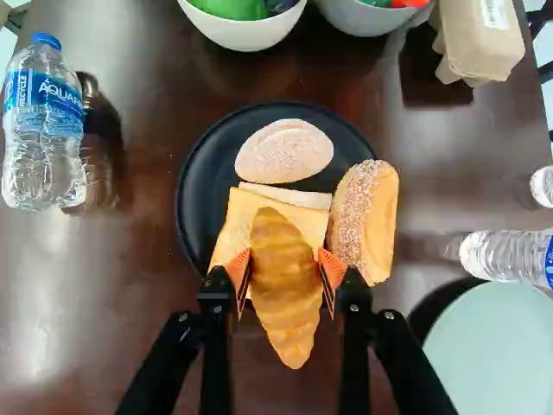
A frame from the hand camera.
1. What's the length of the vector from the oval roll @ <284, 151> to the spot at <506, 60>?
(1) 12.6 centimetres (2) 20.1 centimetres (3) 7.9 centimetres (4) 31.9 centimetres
(4)
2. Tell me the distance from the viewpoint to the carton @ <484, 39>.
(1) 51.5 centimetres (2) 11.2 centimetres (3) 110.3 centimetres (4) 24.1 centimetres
(4)
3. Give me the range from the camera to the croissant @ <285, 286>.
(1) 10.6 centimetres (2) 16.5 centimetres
(2)
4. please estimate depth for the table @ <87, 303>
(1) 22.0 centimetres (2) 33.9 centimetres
(1)
